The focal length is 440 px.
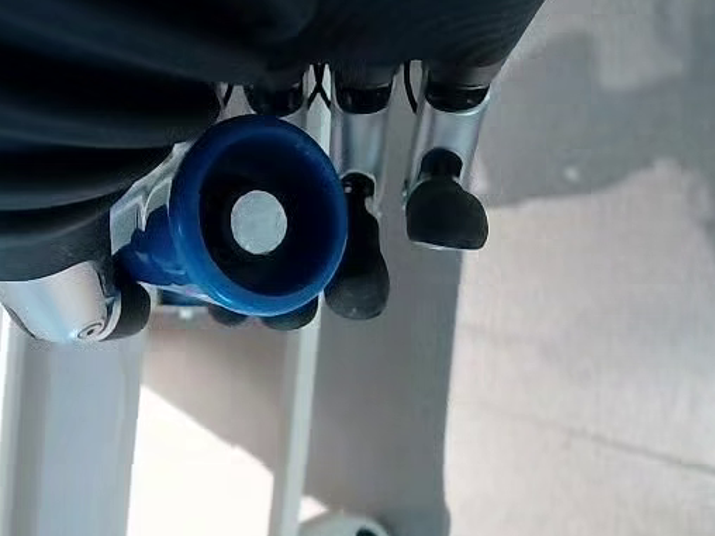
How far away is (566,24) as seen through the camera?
598mm

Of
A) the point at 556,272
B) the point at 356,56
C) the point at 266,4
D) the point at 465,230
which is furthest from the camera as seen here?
the point at 556,272

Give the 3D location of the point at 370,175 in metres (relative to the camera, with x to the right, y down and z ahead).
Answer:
(0.004, -0.032, 0.159)

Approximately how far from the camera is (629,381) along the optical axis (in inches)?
20.26

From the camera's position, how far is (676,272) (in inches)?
19.78

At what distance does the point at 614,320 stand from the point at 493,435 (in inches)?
7.98

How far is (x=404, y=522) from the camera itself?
670mm

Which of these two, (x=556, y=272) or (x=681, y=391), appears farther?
(x=556, y=272)

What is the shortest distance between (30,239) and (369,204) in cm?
10.4

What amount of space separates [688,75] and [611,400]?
1.147ft

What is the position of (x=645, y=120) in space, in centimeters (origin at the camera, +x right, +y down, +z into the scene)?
(30.8, -15.9, 53.6)

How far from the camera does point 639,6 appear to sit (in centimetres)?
55.1

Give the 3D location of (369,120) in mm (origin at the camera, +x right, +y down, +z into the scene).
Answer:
(3, -48, 150)

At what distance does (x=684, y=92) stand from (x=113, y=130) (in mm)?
610

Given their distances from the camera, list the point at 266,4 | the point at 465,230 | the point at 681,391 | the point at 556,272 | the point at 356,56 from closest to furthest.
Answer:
the point at 266,4 → the point at 356,56 → the point at 465,230 → the point at 681,391 → the point at 556,272

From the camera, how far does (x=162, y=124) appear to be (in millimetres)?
63

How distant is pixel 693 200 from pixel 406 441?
1.498ft

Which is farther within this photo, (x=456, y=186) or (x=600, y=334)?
(x=600, y=334)

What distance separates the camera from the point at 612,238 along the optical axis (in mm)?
541

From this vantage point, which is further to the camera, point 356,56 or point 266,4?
point 356,56

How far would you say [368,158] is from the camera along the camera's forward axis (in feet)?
0.512

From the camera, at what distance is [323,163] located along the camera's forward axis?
0.095m

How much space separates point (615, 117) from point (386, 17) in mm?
563
